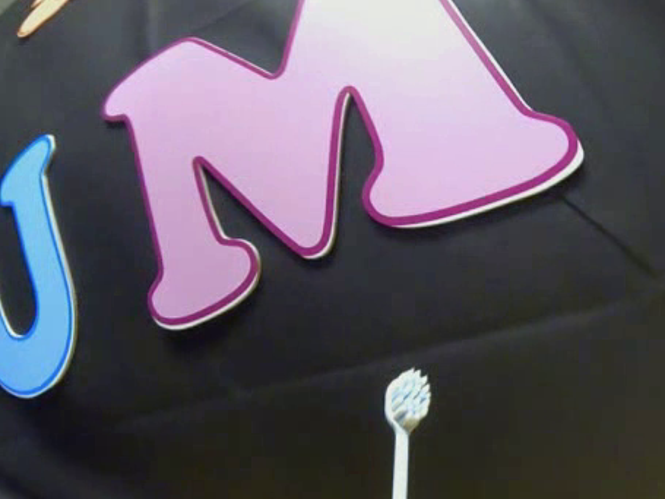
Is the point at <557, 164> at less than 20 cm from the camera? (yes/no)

No.

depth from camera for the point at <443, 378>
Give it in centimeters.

30.9 cm.

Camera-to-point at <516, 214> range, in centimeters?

29.1 cm.

